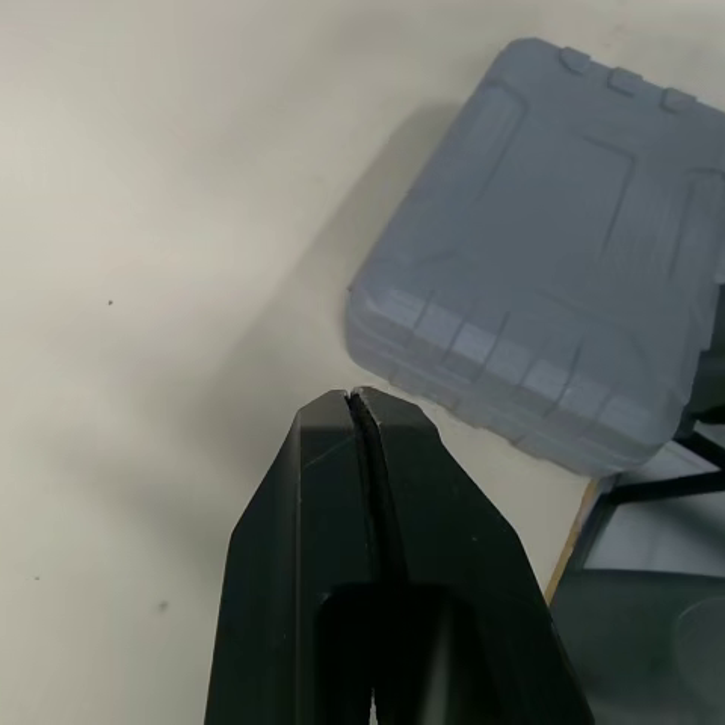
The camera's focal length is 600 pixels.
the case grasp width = 119 mm
